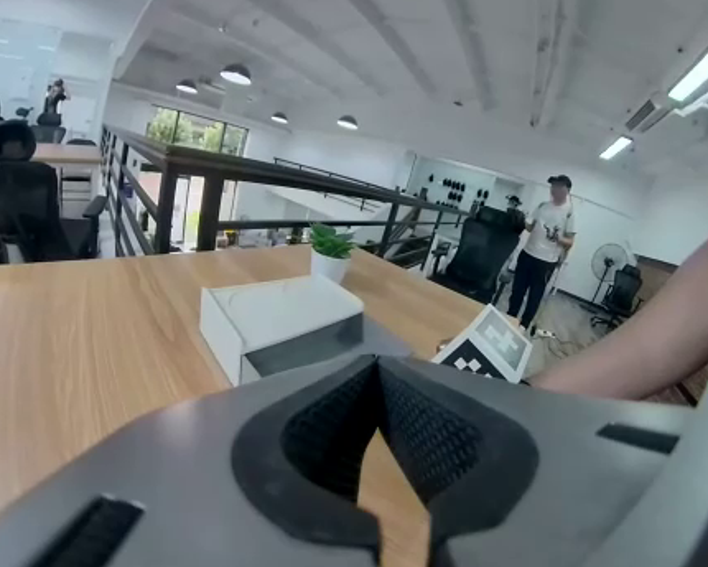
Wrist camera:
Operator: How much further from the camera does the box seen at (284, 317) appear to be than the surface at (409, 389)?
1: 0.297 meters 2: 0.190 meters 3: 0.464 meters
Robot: 1
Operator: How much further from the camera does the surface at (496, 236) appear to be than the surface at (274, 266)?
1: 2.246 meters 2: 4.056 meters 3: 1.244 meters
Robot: 3
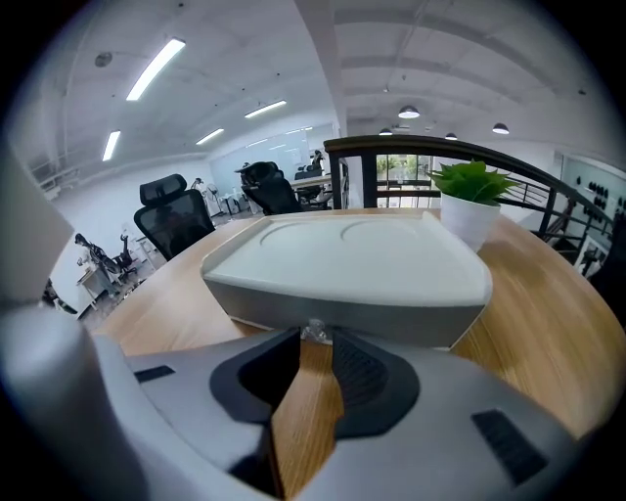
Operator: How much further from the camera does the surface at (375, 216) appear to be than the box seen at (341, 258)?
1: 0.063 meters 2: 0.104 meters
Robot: 1
